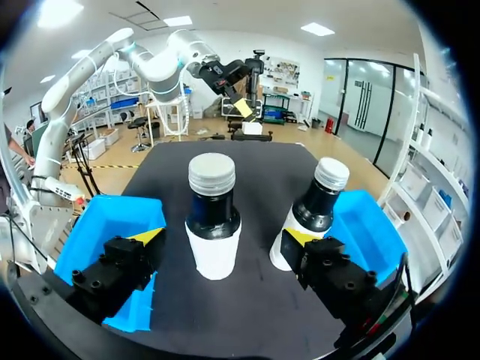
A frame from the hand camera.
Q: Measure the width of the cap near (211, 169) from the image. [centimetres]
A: Just about 3.7 cm.
